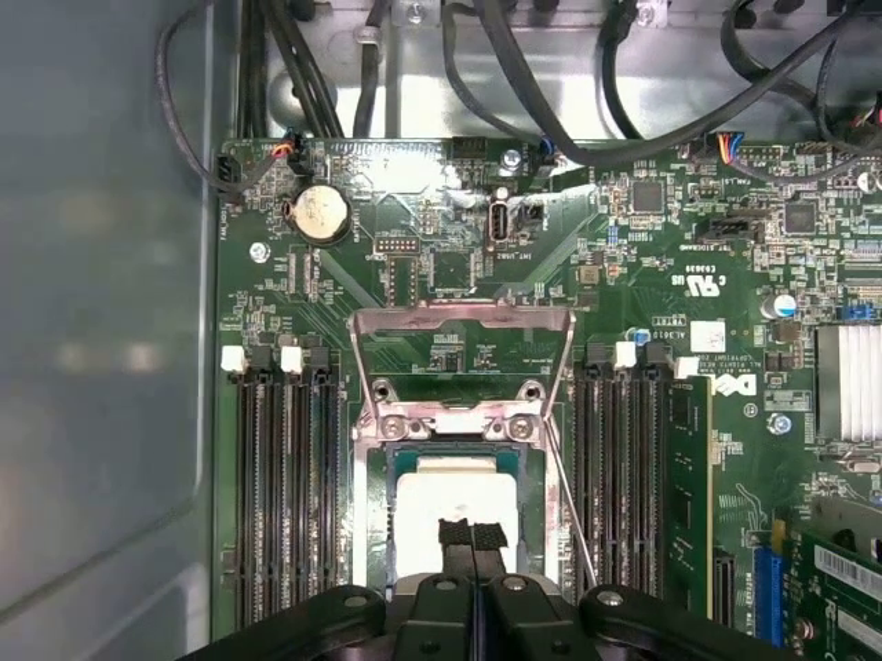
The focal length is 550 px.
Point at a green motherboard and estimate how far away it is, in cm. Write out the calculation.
Pixel: (636, 310)
Endpoints: (217, 387), (815, 387)
Size in the image = 815 - 217 = 598 px
Actual size ≈ 22.6 cm
Distance from the camera = focal length · actual size / size in the image = 550 · 22.6 / 598 = 20.8 cm
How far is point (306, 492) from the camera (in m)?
0.203
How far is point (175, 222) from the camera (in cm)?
18.2
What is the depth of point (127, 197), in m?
0.154
